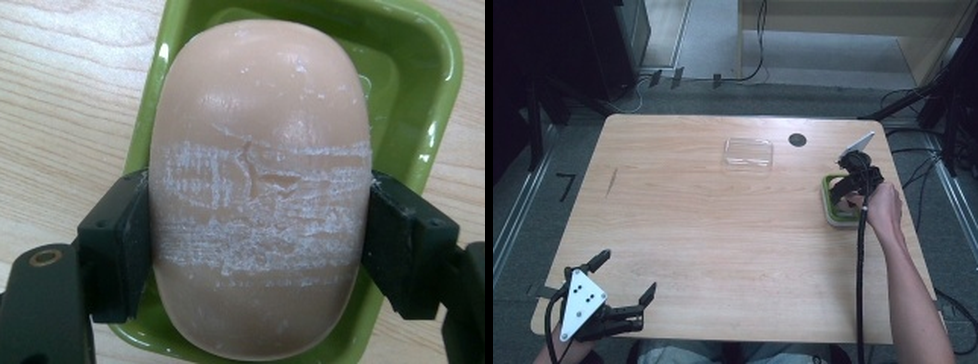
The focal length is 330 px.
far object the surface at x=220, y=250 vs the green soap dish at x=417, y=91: the green soap dish at x=417, y=91
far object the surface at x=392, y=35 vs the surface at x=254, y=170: the surface at x=392, y=35
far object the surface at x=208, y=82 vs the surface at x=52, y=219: the surface at x=52, y=219
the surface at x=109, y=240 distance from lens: 66 millimeters
